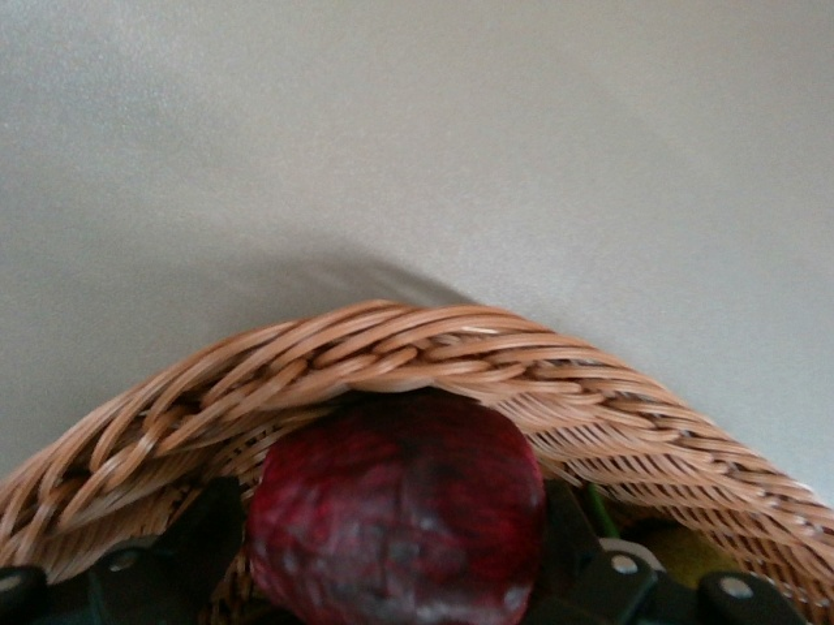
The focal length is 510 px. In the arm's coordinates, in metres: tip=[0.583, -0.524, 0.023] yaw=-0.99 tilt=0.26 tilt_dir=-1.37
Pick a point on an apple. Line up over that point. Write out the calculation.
Apple: pixel (398, 514)
Where the gripper would land: (389, 508)
Offset right in the image ≈ -0.004 m
Offset up in the image ≈ 0.024 m
Image right, in the arm's axes = (cos(yaw), sin(yaw)) = (cos(-0.99), sin(-0.99)) = (0.549, -0.836)
Image up, in the arm's axes = (-sin(yaw), cos(yaw)) = (0.836, 0.549)
Move = offset right · image right + offset up · image up = -0.004 · (0.549, -0.836) + 0.024 · (0.836, 0.549) = (0.018, 0.017) m
New position = tip + move = (0.583, -0.524) + (0.018, 0.017) = (0.601, -0.507) m
Length of the move = √(0.018² + 0.017²) = 0.025 m
Lined up before moving (within 0.02 m)? 0.025 ≥ 0.02, so no
